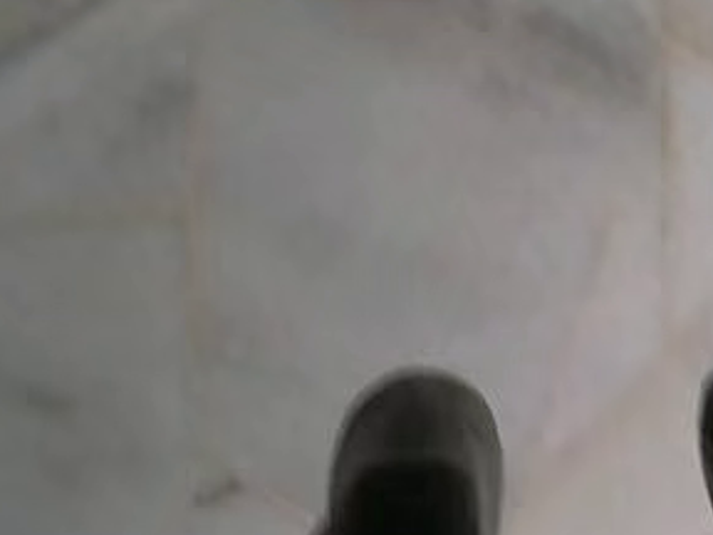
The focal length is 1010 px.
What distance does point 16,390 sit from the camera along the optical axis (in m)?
0.680

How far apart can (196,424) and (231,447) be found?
0.087 feet

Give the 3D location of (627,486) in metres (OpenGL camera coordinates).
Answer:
(0.169, -0.137, -0.603)

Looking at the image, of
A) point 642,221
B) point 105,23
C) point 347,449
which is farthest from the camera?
point 105,23

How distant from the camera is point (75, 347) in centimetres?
67.5

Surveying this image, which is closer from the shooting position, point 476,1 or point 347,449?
point 347,449

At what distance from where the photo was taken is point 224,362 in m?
0.656

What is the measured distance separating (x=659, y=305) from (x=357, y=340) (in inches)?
7.60

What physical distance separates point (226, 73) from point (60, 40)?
0.112m

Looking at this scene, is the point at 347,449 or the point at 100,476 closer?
the point at 347,449

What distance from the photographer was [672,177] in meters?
0.621

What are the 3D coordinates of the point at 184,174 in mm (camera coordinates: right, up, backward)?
(-108, 58, -674)

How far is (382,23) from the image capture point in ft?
2.177

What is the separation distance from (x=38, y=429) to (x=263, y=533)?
0.162 meters

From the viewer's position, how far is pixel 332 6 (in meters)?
0.670

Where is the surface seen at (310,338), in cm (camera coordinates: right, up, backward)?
(-2.9, -4.6, -64.8)

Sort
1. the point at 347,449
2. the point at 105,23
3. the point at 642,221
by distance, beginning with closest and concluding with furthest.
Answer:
the point at 347,449, the point at 642,221, the point at 105,23

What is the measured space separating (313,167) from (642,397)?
256mm

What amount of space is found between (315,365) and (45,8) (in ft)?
0.957

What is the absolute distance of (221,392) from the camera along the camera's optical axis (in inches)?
25.76

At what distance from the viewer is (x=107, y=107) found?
2.259 feet

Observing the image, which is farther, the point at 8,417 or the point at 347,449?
the point at 8,417

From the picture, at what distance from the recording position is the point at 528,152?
2.093 ft
